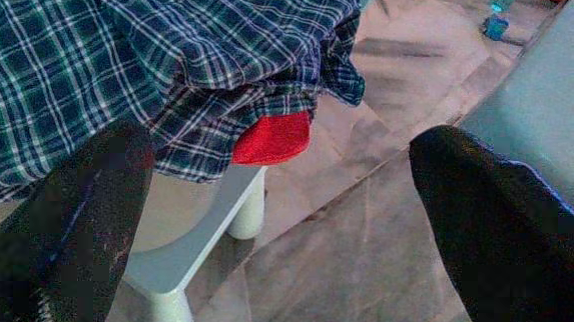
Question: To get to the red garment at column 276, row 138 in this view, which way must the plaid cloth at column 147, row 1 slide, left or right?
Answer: right

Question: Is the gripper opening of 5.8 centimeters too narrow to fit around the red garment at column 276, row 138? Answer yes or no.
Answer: no

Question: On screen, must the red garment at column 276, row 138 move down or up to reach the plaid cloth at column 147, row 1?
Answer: up

